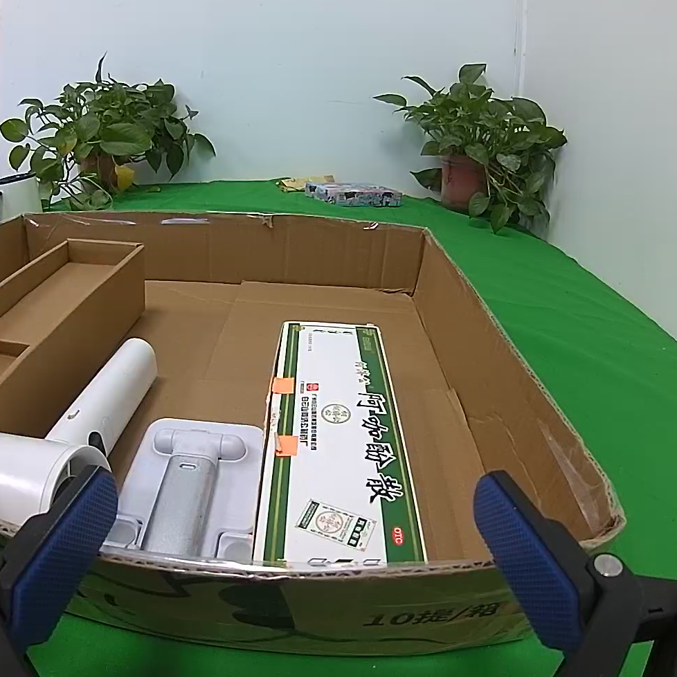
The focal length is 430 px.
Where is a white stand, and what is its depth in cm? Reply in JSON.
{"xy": [189, 482], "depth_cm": 16.7}
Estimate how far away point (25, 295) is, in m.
0.267
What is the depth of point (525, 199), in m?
0.762
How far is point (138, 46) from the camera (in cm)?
91.3
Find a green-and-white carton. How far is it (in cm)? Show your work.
Position in the image: (334, 443)
Endpoints: (264, 443), (406, 448)
Size in the image = √((406 - 264)² + (448 - 443)²) = 142 px
Physical size ≈ 5.9 cm
Distance from the camera = focal length × physical size / size in the image = 430 × 5.9 / 142 = 17.9 cm
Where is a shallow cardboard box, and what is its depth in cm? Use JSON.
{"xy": [291, 602], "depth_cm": 9.8}
